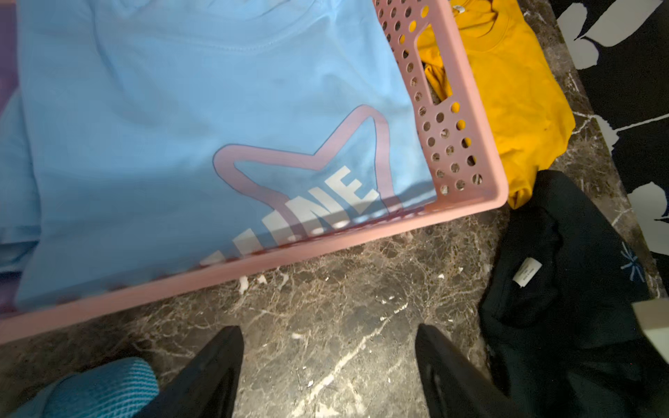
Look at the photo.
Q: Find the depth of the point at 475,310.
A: Approximately 25.1 centimetres
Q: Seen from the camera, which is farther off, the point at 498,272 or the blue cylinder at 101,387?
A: The point at 498,272
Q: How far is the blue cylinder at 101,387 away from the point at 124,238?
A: Approximately 6.5 centimetres
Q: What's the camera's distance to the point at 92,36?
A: Approximately 14.5 centimetres
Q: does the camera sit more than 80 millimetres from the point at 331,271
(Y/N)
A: Y
